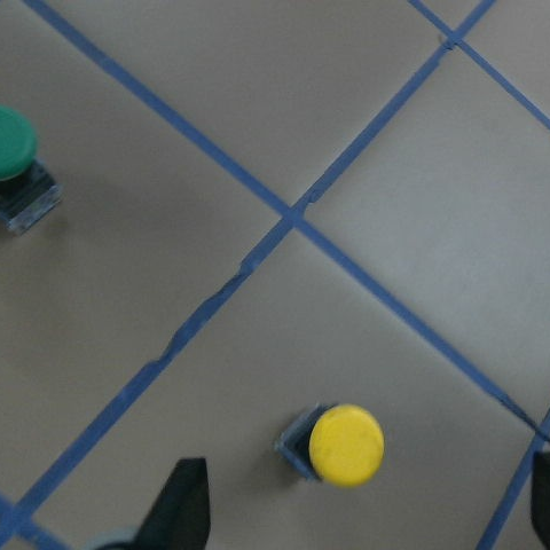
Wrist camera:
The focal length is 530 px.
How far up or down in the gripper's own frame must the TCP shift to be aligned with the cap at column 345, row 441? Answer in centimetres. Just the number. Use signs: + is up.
-3.5
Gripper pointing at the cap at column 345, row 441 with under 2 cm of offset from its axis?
No.
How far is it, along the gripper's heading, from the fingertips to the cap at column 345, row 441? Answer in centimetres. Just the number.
10.2
